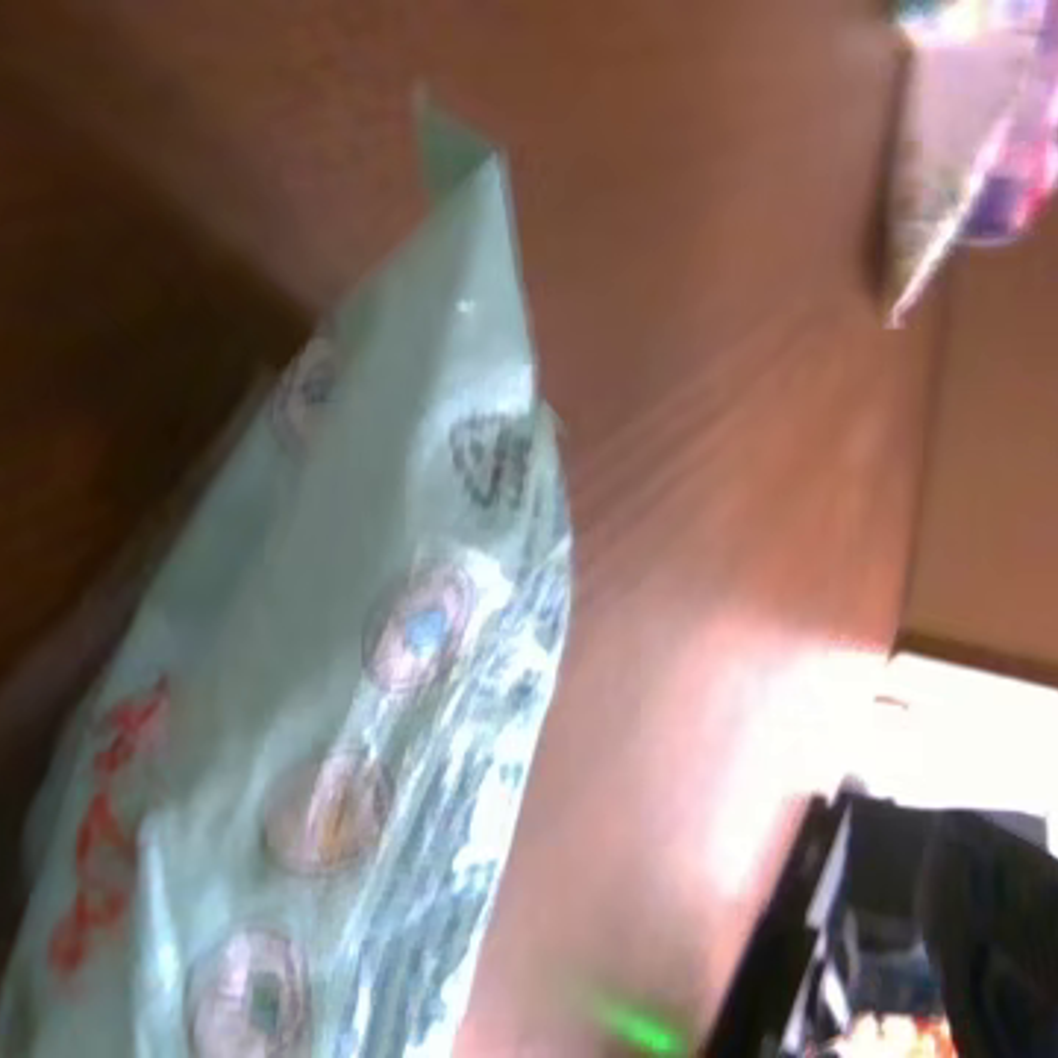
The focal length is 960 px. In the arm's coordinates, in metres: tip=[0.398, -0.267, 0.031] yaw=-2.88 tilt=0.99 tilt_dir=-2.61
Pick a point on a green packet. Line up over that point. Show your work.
Green packet: at (271, 818)
Spot straight below the gripper: (157, 750)
Gap right in the image ~ -0.015 m (as if seen from straight overhead; perspective puts the point's pixel right of the landing spot)
Gap up in the image ~ 0.009 m (as if seen from straight overhead; perspective puts the point's pixel below the landing spot)
Image right, in the arm's axes = (cos(yaw), sin(yaw)) = (cos(-2.88), sin(-2.88)) = (-0.966, -0.259)
Image up, in the arm's axes = (-sin(yaw), cos(yaw)) = (0.259, -0.966)
Move = gap right * image right + gap up * image up = -0.015 * (-0.966, -0.259) + 0.009 * (0.259, -0.966) = (0.017, -0.005) m
Goal = tip + move = (0.398, -0.267) + (0.017, -0.005) = (0.415, -0.272) m
Distance to move = sqrt(0.017**2 + (-0.005)**2) = 0.018 m
Lined up before moving (within 0.02 m)? 0.018 < 0.02, so yes
